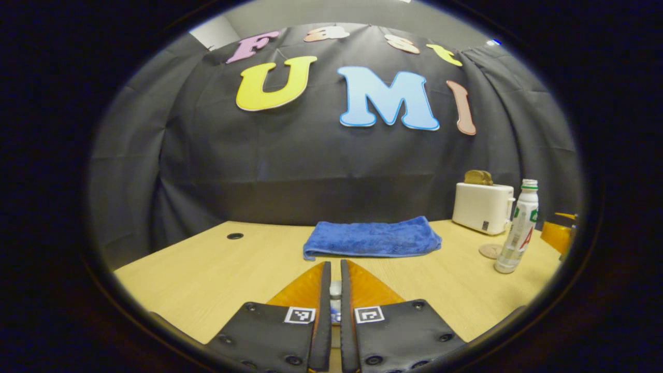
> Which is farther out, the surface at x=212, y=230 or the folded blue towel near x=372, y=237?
The surface at x=212, y=230.
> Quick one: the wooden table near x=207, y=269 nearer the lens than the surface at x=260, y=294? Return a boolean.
False
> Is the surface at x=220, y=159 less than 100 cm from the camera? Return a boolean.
True
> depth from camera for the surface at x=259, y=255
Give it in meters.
~0.367 m.
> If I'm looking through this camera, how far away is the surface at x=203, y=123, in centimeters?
~52.7 cm.
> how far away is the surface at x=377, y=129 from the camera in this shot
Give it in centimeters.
~51.5 cm.
